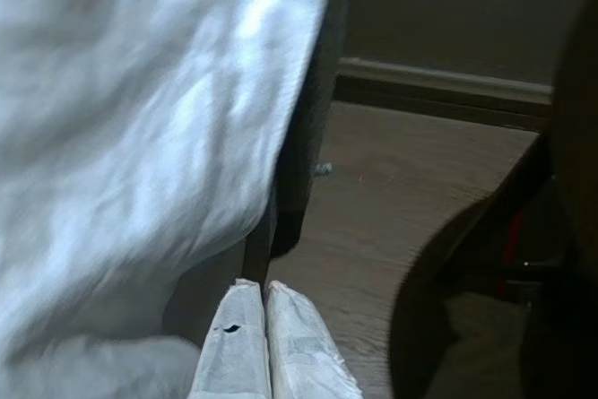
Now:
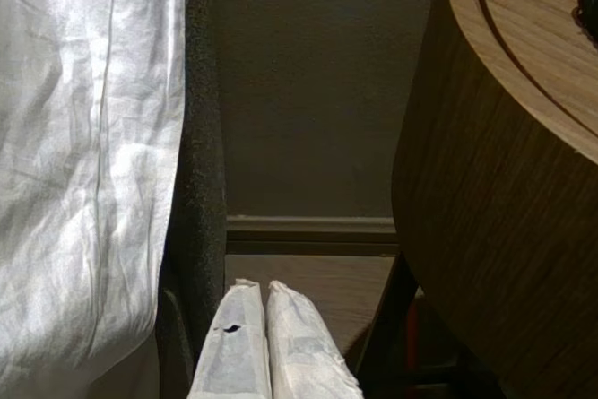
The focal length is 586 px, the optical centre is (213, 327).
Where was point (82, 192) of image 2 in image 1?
[201, 58]
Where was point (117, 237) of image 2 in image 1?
[235, 116]
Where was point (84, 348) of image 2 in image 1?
[186, 248]
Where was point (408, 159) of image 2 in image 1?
[594, 37]
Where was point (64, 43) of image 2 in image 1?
out of view
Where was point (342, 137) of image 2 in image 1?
out of view
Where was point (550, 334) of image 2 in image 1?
out of view
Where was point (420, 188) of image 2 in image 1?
out of view
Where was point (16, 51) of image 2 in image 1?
out of view
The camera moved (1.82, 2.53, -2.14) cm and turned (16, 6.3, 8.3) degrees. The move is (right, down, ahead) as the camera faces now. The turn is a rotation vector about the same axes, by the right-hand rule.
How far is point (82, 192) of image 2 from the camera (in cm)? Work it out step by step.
Same point in image 1: (201, 58)
Lens distortion: small
Corrected for the turn = (201, 58) rotated by (-16, -6.3, -8.3) degrees = (115, 244)
Shift in y = 244 - 192 = 52 px
Pixels from centre = 244 - 327 = -83 px
Depth = (focal length × move down - pixels from centre × move ahead) / shift = (586 × 2.53 - (-83) × (-2.14)) / 52 = (1482.58 - 177.62) / 52 = 1304.96 / 52 = 25.1 cm
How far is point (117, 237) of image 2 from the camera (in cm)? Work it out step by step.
Same point in image 1: (235, 116)
Lens distortion: small
Corrected for the turn = (235, 116) rotated by (-16, -6.3, -8.3) degrees = (153, 291)
Shift in y = 291 - 237 = 54 px
Pixels from centre = 291 - 327 = -36 px
Depth = (focal length × move down - pixels from centre × move ahead) / shift = (586 × 2.53 - (-36) × (-2.14)) / 54 = (1482.58 - 77.04) / 54 = 1405.54 / 54 = 26.0 cm
